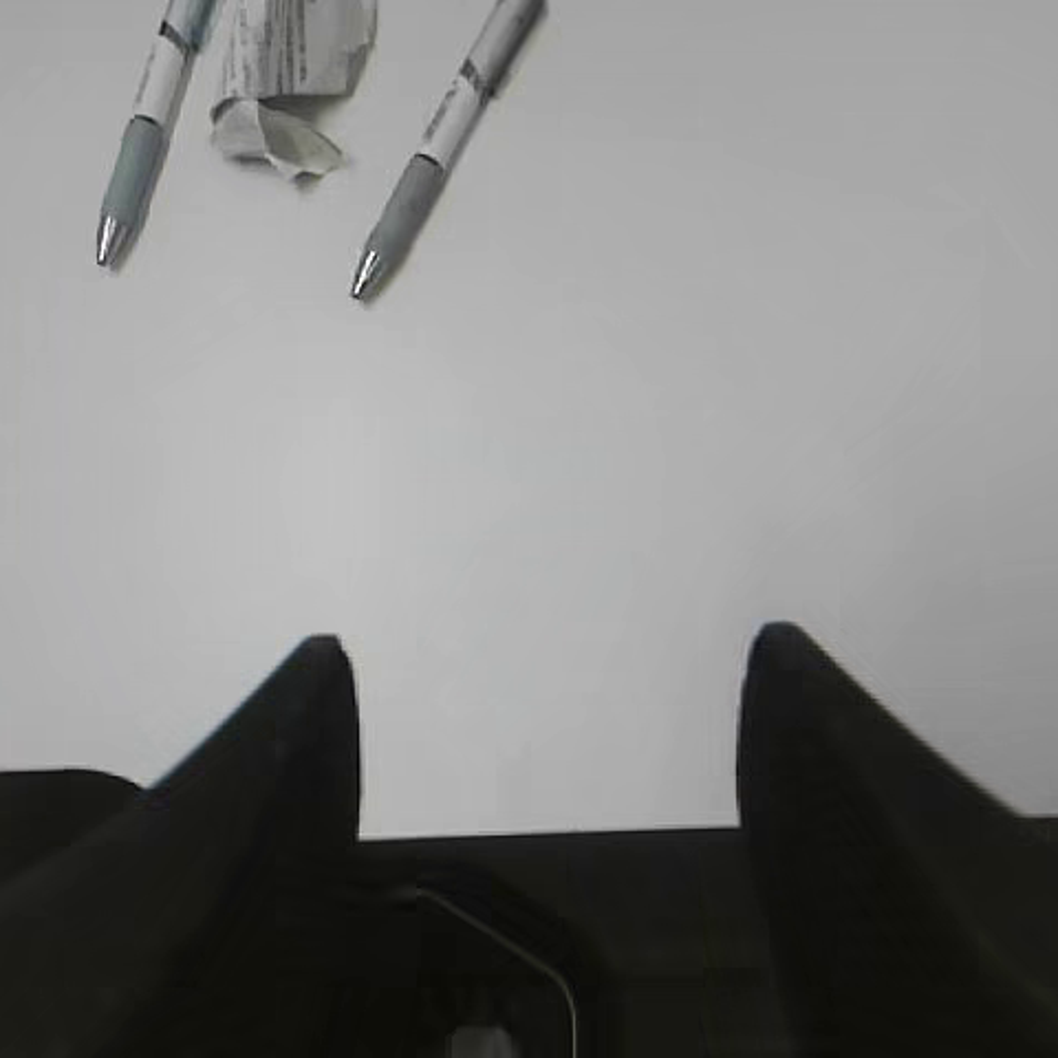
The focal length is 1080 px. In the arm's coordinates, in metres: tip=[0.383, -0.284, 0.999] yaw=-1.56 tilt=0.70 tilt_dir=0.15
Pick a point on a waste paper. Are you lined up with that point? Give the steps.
Waste paper: at (287, 67)
Spot straight below the gripper: (617, 755)
Gap right in the picture ≈ -0.106 m
Gap up in the picture ≈ 0.227 m
Picture right, in the arm's axes = (cos(yaw), sin(yaw)) = (cos(-1.56), sin(-1.56)) = (0.011, -1.000)
Picture up, in the arm's axes = (-sin(yaw), cos(yaw)) = (1.000, 0.011)
Move = gap right × picture right + gap up × picture up = -0.106 × (0.011, -1.000) + 0.227 × (1.000, 0.011) = (0.226, 0.108) m
New position = tip + move = (0.383, -0.284) + (0.226, 0.108) = (0.609, -0.176) m
Distance to move = √(0.226² + 0.108²) = 0.250 m
Lined up (within 0.02 m)? 0.250 ≥ 0.02, so no
